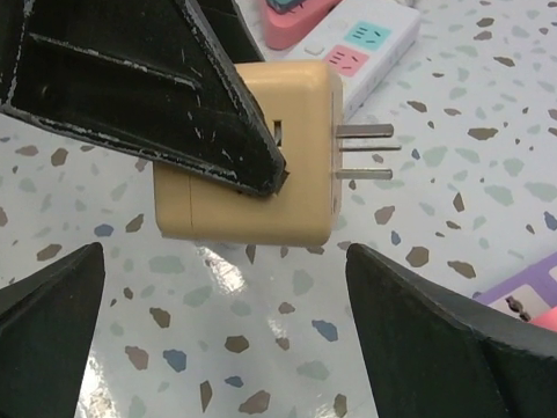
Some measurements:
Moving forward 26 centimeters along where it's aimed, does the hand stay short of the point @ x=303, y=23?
yes

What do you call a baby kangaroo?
A joey

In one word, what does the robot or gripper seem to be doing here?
Grasping

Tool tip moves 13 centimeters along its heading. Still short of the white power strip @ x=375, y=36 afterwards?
yes

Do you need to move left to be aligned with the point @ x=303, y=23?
no

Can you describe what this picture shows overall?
Worn black gripper parts reach in from the left and the bottom, with one in front of a yellowish plug adapter that has metal prongs. Behind it is a white strip with coloured sockets, and there are pink and purple items near the edges. Everything is over a pale speckled surface.

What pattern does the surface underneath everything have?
It has a terrazzo-like pattern of scattered brown, green and blue-grey chips on a pale background.

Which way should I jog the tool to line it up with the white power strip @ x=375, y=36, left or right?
right

